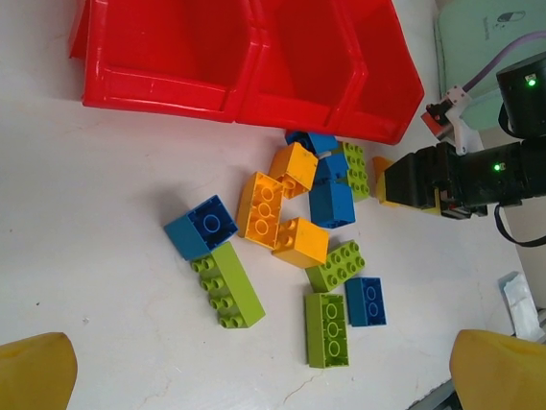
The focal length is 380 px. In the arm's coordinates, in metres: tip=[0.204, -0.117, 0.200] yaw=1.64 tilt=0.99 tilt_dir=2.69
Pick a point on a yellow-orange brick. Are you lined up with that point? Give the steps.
Yellow-orange brick: pixel (383, 184)
Spot straight below the gripper: (85, 354)
Error right in the picture ~ 0.289 m
Error up in the picture ~ 0.178 m
Picture right, in the arm's axes = (cos(yaw), sin(yaw)) = (cos(1.64), sin(1.64)) = (-0.069, 0.998)
Picture up, in the arm's axes = (-sin(yaw), cos(yaw)) = (-0.998, -0.069)
Move = error right * picture right + error up * picture up = 0.289 * (-0.069, 0.998) + 0.178 * (-0.998, -0.069) = (-0.198, 0.276) m
New position = tip + move = (0.204, -0.117) + (-0.198, 0.276) = (0.006, 0.159) m
Distance to move = sqrt((-0.198)**2 + 0.276**2) = 0.340 m
Lined up (within 0.02 m)? 0.340 >= 0.02, so no
